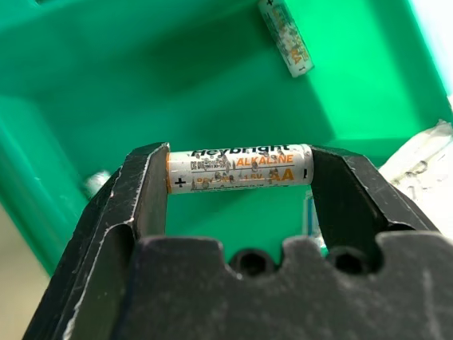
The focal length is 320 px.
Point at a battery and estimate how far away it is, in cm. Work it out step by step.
Pixel: (285, 164)
Edge pixels: (167, 173), (313, 163)
Apparent size = sqrt((313 - 167)**2 + (173 - 163)**2) = 146 px
Real size ~ 4.6 cm
Depth = focal length * real size / apparent size = 320 * 4.6 / 146 = 10.1 cm
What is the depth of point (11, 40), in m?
0.096
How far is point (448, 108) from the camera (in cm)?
12.2
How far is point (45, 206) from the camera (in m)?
0.105
